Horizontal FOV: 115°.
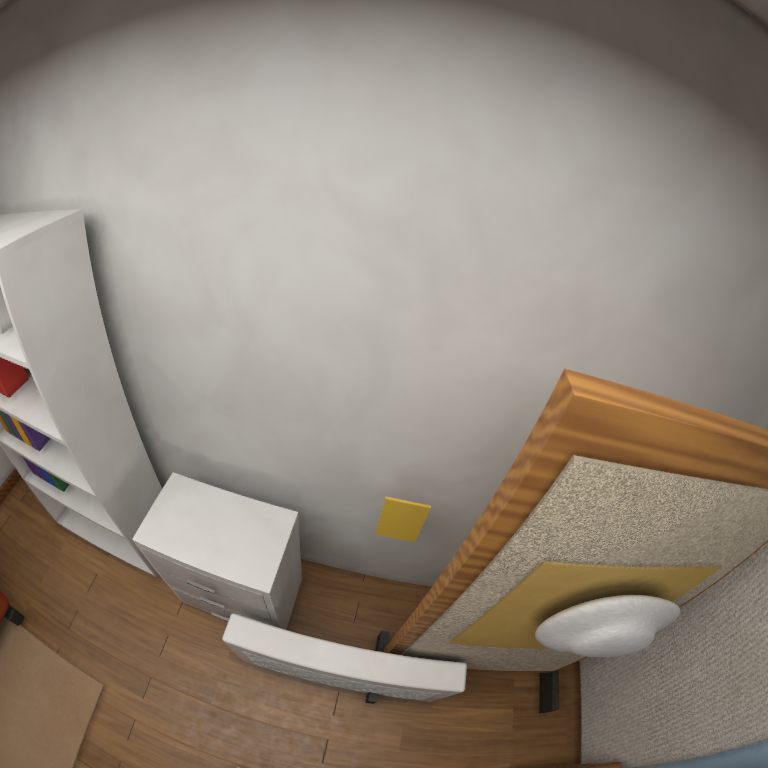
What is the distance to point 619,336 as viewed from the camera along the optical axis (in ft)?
2.946

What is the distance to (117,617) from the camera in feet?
4.590

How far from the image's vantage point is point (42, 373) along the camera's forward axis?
32.16 inches

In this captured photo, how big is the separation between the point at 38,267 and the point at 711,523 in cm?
177.2

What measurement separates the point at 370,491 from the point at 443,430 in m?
0.443

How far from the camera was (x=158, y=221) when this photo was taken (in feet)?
2.940

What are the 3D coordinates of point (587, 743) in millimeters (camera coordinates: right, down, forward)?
(1025, 1811, 1104)

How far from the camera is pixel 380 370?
1094 mm

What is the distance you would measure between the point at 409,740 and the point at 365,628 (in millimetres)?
651

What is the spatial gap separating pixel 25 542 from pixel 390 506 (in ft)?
7.770

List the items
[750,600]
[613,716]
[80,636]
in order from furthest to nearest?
[80,636] → [613,716] → [750,600]

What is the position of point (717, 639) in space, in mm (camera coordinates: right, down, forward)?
(1210, 927, 773)

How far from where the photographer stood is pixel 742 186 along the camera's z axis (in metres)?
0.564

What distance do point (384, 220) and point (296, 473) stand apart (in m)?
1.025

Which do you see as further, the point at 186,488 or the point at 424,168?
the point at 186,488

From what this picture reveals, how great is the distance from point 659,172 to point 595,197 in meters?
0.188

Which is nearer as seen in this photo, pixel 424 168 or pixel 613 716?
pixel 424 168

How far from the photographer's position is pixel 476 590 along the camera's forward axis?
801 millimetres

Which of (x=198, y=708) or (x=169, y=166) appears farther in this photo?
(x=198, y=708)

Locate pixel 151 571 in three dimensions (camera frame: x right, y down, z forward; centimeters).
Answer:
(-123.9, 99.9, 159.9)

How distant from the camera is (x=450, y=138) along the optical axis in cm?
69.5

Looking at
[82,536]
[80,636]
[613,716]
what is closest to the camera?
[613,716]

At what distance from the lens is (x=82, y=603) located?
4.518 ft
